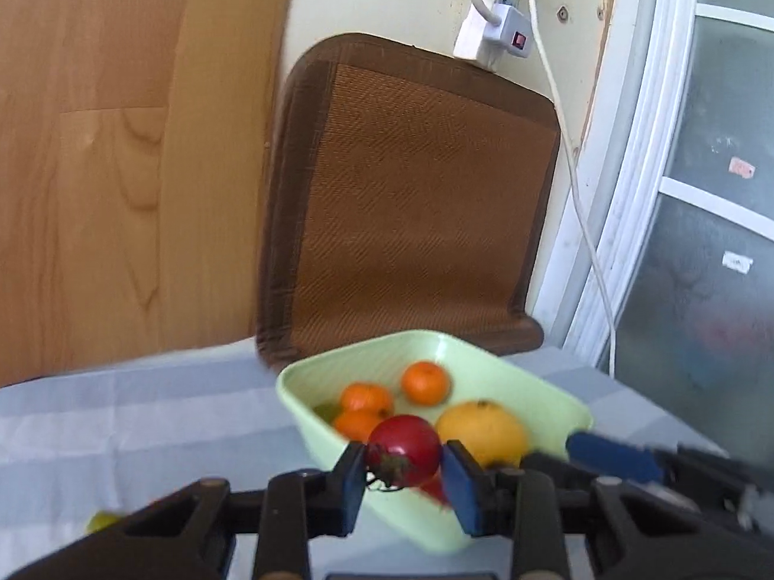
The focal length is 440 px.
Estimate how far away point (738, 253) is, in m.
0.425
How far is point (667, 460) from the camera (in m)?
0.192
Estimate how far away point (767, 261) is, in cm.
39.3
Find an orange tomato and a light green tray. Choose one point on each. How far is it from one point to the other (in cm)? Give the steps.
Orange tomato: pixel (427, 384), depth ≈ 35.1 cm
Light green tray: pixel (552, 413), depth ≈ 32.1 cm
Difference across the image ≈ 9.6 cm
Depth difference = 35.1 − 32.1 = 3.0 cm
Total distance = √(difference across the image² + depth difference²) = √(9.6² + 3.0²) = 10.1 cm
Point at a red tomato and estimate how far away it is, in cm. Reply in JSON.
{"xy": [394, 461], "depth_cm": 14.1}
